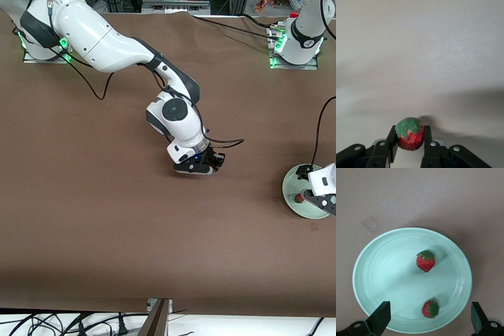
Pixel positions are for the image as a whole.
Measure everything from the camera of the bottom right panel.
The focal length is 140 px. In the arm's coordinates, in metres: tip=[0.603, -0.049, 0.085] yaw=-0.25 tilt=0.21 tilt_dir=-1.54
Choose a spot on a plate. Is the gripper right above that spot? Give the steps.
Plate: at (379, 269)
Where the gripper would land: (431, 273)
Gap right in the picture ≈ -0.091 m
Gap up in the picture ≈ 0.012 m
Picture right, in the arm's axes = (cos(yaw), sin(yaw)) = (cos(-0.25), sin(-0.25)) = (0.969, -0.247)
Picture up, in the arm's axes = (-sin(yaw), cos(yaw)) = (0.247, 0.969)
Move = gap right × picture right + gap up × picture up = -0.091 × (0.969, -0.247) + 0.012 × (0.247, 0.969) = (-0.085, 0.034) m
Target = tip + move = (0.603, -0.049) + (-0.085, 0.034) = (0.518, -0.015) m
Length of the move = √((-0.085)² + 0.034²) = 0.092 m
Lined up (within 0.02 m)? 0.092 ≥ 0.02, so no
